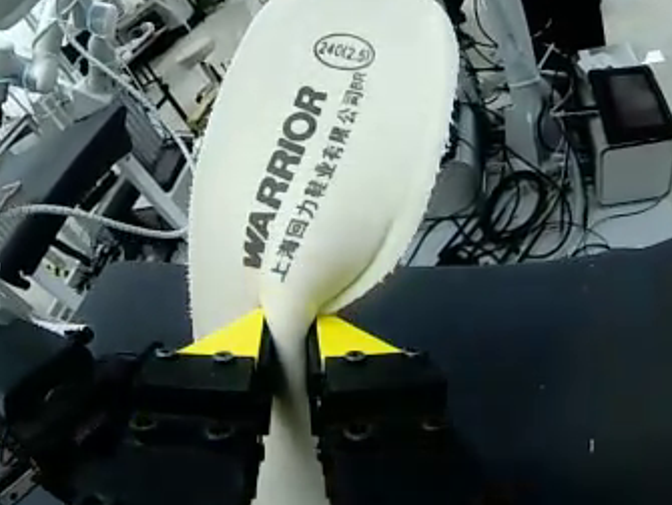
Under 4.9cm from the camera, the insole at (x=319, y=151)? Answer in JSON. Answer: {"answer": false}
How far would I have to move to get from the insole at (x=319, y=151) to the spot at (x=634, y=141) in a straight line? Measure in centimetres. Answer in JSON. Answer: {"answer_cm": 98.8}
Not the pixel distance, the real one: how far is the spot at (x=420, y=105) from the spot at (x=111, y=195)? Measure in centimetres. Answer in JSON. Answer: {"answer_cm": 213.4}
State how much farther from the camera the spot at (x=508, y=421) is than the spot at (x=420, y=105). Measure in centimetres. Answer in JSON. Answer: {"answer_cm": 14.8}
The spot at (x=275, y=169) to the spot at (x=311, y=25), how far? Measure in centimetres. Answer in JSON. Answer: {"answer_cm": 4.2}
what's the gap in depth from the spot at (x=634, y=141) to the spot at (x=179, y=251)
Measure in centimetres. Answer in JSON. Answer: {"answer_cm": 101.5}
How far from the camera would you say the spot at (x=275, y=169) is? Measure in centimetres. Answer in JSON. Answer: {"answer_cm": 11.0}
